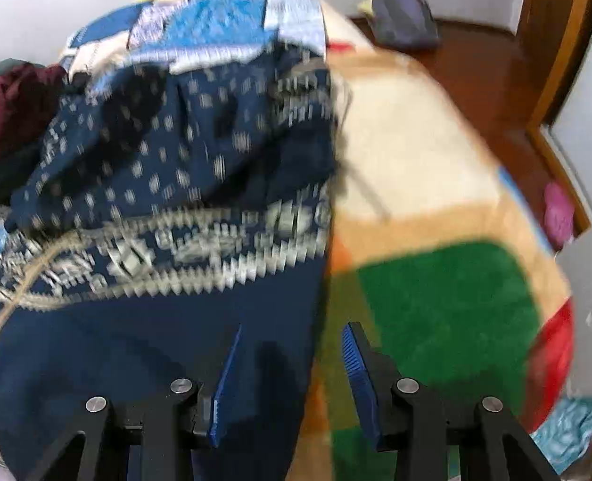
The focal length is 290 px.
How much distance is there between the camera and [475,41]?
3.774 ft

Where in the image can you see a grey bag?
(403, 14)

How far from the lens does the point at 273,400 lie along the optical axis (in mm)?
122

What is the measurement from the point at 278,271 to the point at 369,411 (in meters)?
0.100

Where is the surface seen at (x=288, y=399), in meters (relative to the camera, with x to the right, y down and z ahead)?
(-0.003, 0.075, 0.123)

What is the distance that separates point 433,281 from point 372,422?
107 millimetres

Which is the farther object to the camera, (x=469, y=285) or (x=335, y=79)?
(x=335, y=79)

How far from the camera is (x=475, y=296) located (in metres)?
0.142

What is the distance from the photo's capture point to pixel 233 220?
18.0 centimetres

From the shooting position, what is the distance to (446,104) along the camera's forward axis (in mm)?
246

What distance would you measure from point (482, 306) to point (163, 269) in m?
0.190

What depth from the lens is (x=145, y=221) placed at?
0.589 feet

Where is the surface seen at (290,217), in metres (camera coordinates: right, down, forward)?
(-0.004, -0.014, 0.176)

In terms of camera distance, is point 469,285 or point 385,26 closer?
point 469,285

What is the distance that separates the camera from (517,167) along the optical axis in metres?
0.762

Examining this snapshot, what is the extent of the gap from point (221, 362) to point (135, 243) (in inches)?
4.95

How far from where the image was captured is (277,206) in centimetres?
18.1

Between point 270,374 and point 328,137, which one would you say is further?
point 328,137
